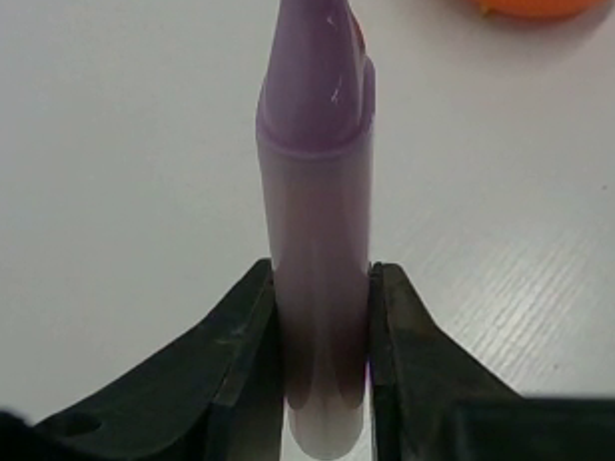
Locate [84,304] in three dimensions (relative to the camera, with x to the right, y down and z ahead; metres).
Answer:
(-0.122, 0.040, 0.439)

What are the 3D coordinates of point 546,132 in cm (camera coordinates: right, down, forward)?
(15.0, -6.1, 47.8)

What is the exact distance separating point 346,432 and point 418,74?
0.39 meters

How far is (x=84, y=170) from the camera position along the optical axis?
47.9cm

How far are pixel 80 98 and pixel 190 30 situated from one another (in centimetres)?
8.6

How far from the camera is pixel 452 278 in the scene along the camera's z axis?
17.19 inches

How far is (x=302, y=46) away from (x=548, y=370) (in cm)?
36.0

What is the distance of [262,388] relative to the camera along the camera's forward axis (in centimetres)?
10.4

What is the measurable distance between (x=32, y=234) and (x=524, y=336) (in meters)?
0.28

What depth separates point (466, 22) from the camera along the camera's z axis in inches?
20.47

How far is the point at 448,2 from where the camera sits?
52.9 centimetres

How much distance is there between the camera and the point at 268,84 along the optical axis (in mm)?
94

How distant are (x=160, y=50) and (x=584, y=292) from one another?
30.7cm

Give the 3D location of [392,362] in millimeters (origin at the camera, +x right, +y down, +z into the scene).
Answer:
(10, 16, 94)

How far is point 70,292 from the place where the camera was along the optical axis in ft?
1.45

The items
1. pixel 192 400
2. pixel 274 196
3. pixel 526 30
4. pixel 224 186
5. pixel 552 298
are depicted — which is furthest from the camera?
pixel 526 30

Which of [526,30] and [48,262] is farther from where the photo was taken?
[526,30]

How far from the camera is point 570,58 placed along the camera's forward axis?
0.50 metres

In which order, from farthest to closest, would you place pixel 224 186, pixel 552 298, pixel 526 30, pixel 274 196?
pixel 526 30 → pixel 224 186 → pixel 552 298 → pixel 274 196

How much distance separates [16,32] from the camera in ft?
1.74

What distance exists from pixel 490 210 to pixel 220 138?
0.17 meters

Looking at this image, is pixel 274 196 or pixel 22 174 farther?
pixel 22 174

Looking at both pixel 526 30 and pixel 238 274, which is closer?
pixel 238 274
